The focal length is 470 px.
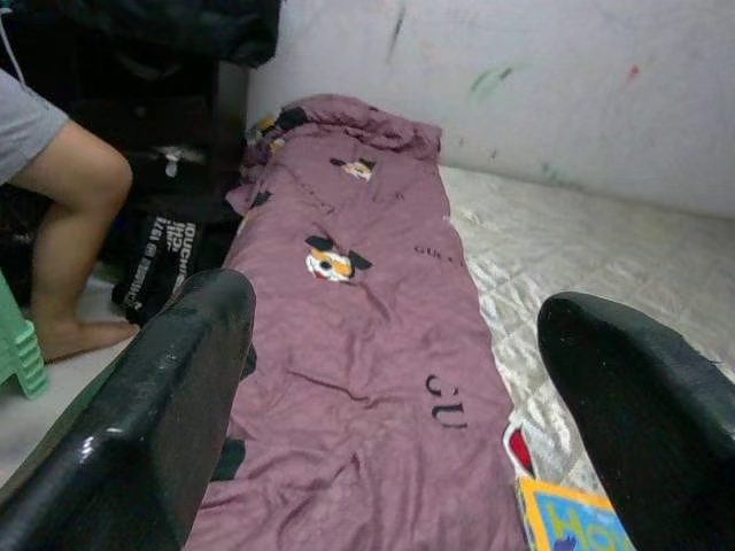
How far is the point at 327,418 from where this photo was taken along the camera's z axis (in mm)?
507

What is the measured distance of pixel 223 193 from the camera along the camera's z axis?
3.922ft

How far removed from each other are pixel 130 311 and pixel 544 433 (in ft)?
3.013

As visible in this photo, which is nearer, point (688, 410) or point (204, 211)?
point (688, 410)

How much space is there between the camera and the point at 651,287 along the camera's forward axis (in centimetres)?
102.5

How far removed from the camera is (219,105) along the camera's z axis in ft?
3.428

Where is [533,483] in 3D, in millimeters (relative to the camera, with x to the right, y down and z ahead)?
(183, 226, 510)

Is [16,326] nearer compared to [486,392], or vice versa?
[486,392]

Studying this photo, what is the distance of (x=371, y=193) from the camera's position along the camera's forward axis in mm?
1067

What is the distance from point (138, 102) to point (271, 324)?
64.2 centimetres

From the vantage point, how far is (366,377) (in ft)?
1.920

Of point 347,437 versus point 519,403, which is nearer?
point 347,437

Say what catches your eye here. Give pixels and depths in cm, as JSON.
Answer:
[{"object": "blanket", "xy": [368, 321], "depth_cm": 68.4}]

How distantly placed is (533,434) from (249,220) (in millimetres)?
621

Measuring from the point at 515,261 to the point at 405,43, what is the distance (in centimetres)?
71.0

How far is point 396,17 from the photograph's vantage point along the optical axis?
125.1cm

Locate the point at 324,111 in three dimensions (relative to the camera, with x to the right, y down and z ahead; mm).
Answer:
(-118, -460, 1295)

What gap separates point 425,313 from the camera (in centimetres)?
72.2
